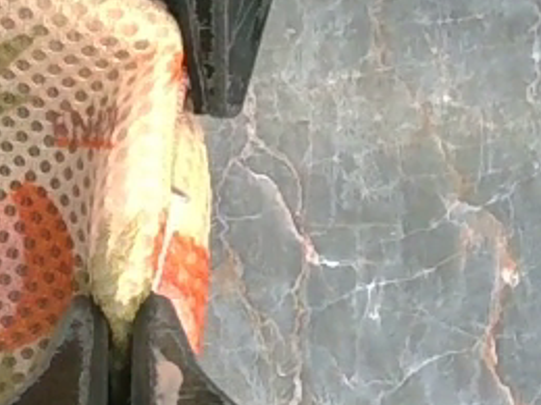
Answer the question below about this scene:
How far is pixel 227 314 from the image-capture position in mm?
273

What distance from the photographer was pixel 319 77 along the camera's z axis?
28.8 centimetres

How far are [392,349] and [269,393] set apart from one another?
41mm

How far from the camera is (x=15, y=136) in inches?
5.85

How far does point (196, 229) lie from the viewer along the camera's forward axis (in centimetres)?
14.6

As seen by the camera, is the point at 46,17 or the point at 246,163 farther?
the point at 246,163

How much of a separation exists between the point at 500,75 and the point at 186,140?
0.191m

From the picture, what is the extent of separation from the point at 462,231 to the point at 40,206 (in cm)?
17.9

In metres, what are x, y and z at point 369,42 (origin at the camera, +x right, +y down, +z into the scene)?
(0.030, -0.051, 0.293)

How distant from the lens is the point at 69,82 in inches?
5.76

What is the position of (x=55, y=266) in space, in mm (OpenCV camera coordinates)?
(-37, 11, 148)

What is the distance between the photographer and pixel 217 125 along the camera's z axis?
0.277m

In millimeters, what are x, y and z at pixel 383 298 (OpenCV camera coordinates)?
(34, 30, 288)

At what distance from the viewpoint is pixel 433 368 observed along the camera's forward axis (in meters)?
0.291

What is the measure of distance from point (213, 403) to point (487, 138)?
0.222m

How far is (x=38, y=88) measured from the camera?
14.8 centimetres

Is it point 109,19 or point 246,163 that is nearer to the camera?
point 109,19

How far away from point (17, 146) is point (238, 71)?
0.039 meters

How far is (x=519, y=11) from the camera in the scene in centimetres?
30.9

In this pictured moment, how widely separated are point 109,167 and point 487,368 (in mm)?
194
